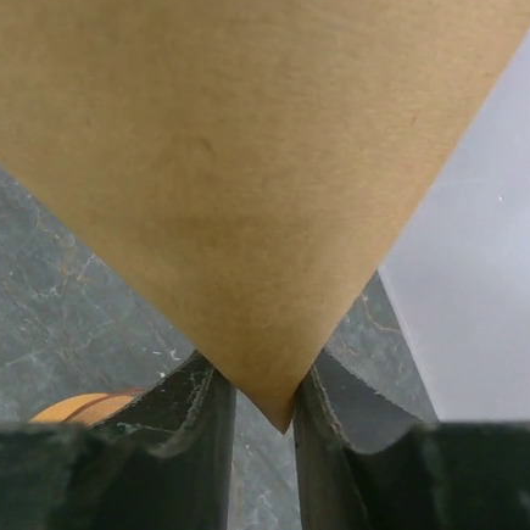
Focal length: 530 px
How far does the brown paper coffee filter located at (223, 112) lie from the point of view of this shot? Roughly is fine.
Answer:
about 8 centimeters
